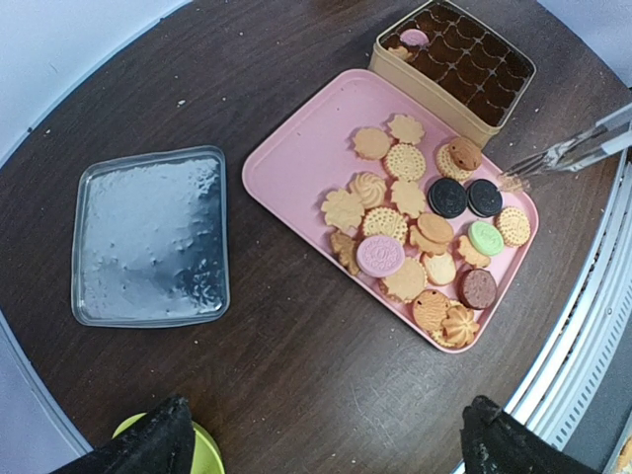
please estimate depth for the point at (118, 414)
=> 0.275 m.
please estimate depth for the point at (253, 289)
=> 0.319 m.
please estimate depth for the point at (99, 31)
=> 0.341 m.
